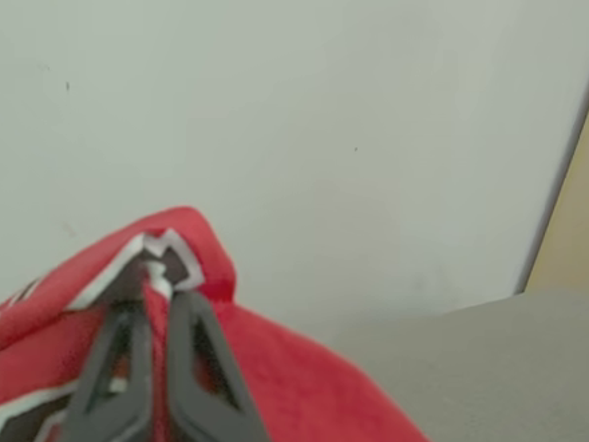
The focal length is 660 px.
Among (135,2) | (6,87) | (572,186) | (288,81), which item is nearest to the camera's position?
(6,87)

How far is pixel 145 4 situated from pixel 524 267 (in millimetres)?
1351

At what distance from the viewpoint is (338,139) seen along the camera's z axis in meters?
1.077

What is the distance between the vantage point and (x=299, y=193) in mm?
1042

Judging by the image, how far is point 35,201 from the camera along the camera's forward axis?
697 millimetres

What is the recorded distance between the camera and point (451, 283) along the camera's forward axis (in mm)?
1534

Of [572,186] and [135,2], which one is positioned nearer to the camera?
[135,2]

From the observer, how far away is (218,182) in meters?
0.907

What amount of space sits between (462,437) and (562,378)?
0.268 m

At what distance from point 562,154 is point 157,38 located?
4.228 feet

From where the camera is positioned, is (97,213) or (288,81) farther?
(288,81)

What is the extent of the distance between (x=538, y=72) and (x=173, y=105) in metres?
0.984

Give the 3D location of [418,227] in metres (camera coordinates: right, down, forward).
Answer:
(0.230, 0.014, 1.342)

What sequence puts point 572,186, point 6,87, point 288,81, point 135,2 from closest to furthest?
point 6,87, point 135,2, point 288,81, point 572,186

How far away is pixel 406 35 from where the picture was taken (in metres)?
1.134

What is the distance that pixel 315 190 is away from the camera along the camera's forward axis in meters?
1.071

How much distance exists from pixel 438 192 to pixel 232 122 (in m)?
0.588

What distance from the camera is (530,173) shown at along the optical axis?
1.664 meters

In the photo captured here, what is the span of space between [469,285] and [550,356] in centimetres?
67.9

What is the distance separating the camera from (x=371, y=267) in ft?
4.122

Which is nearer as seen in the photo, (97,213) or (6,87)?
(6,87)

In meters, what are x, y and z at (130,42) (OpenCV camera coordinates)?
(-0.186, -0.206, 0.740)

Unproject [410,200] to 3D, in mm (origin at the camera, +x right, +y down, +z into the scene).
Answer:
(206, -37, 1289)
